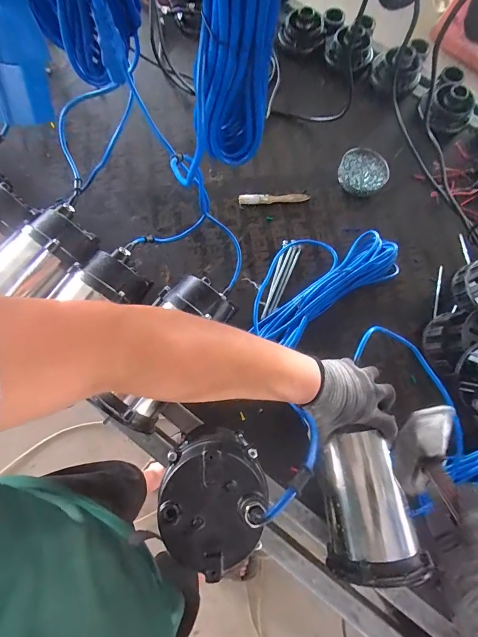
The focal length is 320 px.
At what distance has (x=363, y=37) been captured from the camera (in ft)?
2.52

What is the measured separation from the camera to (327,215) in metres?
0.71

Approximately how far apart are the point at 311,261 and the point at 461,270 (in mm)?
309

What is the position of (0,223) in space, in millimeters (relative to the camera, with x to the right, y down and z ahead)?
(-420, -168, 570)

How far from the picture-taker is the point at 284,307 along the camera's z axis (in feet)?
2.07

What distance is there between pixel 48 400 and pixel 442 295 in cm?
72.3

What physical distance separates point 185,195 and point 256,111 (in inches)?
16.97

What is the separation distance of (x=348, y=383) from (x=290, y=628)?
4.166 feet

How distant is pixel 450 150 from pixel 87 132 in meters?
0.84

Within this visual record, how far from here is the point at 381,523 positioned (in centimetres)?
44.7

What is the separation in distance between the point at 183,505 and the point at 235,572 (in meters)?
1.13

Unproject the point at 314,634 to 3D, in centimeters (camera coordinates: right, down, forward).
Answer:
(27.1, 114.1, 116.9)

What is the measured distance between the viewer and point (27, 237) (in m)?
0.54

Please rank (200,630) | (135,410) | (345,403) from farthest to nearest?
(200,630) → (135,410) → (345,403)

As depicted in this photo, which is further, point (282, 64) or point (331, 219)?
point (282, 64)

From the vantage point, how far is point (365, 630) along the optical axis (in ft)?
1.70

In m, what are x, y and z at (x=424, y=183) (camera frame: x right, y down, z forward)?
(0.404, -0.295, 0.707)

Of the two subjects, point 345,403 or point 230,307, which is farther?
point 230,307

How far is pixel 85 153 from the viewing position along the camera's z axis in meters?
0.78

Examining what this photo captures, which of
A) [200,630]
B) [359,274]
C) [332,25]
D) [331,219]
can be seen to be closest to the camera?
[359,274]

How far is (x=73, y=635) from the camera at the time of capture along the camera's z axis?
0.783 feet

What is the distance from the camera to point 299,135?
2.392ft

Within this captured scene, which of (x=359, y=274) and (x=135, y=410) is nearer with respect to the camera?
(x=135, y=410)
